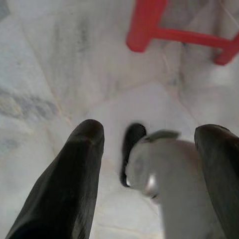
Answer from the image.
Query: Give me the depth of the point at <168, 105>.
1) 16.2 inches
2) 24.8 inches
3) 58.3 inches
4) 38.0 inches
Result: 2
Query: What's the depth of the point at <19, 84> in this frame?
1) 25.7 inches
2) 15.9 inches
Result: 1
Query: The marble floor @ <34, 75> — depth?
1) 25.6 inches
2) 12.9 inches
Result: 1
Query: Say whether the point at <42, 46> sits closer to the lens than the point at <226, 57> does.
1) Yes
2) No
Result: 2
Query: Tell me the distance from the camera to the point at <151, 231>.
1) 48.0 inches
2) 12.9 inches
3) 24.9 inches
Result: 3
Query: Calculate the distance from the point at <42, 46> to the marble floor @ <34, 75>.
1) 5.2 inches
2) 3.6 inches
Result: 2
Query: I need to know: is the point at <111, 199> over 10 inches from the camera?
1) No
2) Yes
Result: 2
